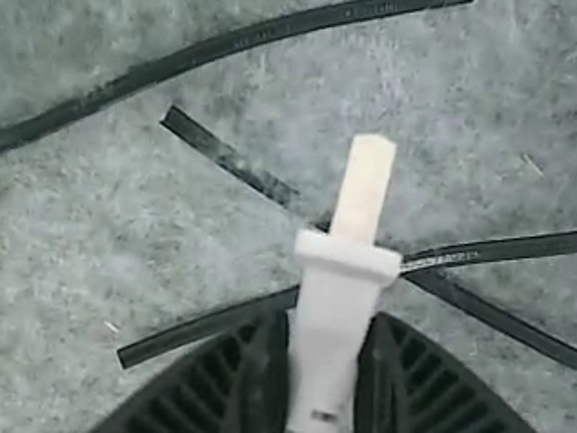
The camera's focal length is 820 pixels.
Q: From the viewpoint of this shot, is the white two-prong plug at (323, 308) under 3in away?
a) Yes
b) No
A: b) No
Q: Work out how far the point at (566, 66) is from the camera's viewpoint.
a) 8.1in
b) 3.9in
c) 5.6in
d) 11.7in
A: a) 8.1in
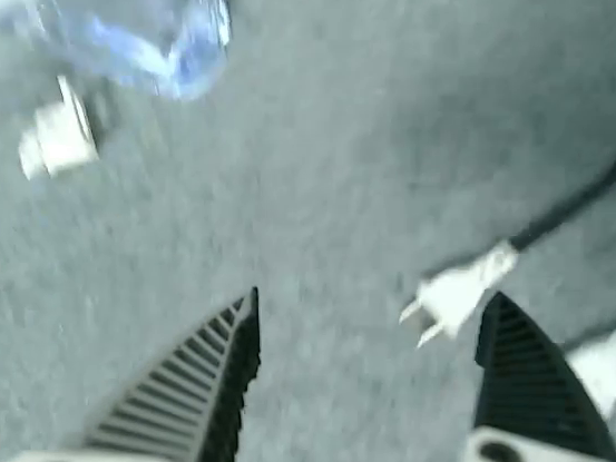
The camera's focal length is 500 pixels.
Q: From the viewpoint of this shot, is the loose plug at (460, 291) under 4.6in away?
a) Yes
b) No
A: b) No
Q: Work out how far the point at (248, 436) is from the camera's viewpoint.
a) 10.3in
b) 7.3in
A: a) 10.3in
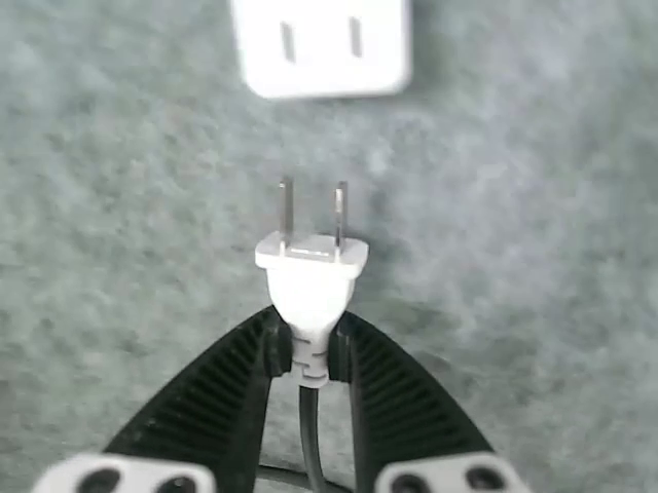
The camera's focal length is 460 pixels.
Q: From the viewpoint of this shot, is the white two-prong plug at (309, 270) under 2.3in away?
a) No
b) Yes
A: a) No
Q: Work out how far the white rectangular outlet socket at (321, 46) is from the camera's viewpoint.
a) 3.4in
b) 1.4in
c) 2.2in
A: a) 3.4in
